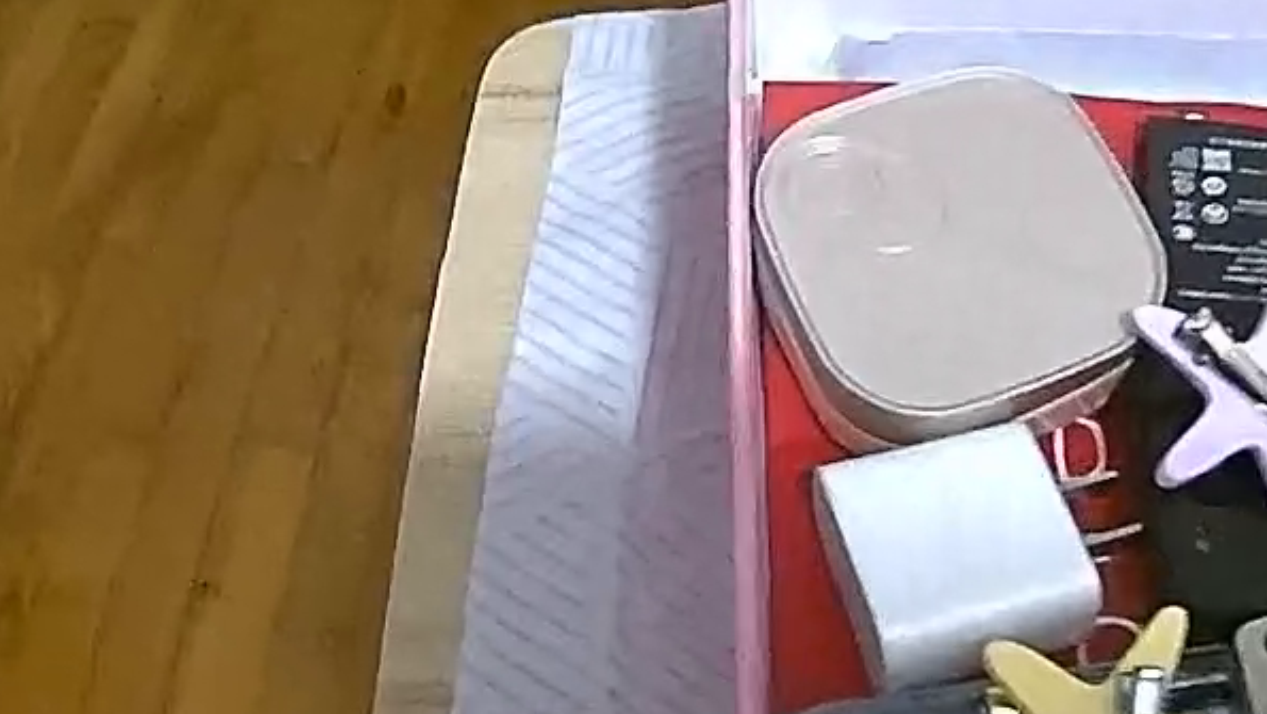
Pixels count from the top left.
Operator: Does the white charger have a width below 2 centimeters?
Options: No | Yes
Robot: No
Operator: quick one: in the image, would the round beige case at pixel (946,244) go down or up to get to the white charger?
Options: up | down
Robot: down
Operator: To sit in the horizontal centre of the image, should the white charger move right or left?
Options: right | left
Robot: left
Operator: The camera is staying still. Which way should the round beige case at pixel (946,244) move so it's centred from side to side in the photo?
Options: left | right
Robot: left
